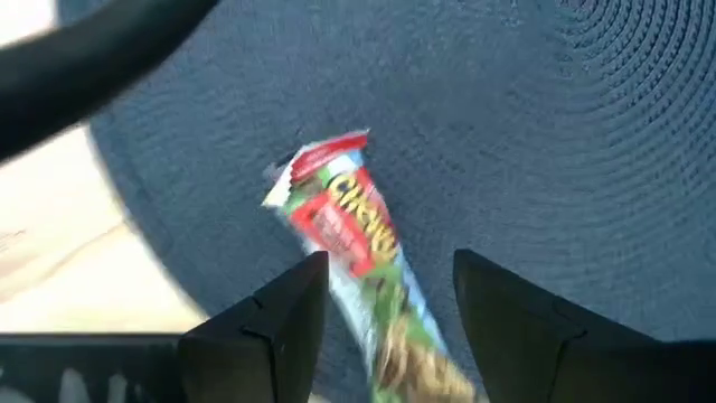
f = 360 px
(1) Where along the depth axis is point [498, 247], counting from the camera? Reply in plain English.
Solution: The camera sees point [498, 247] at a depth of 16 centimetres.
(2) Work out how far point [276, 250] is from the camera's viewpoint. Reply in plain English.
Solution: As far as I can tell, point [276, 250] is 14 centimetres from the camera.
(3) Give the depth of point [545, 256] relative to the camera. Reply in plain English.
Solution: The distance between the lens and point [545, 256] is 16 centimetres.
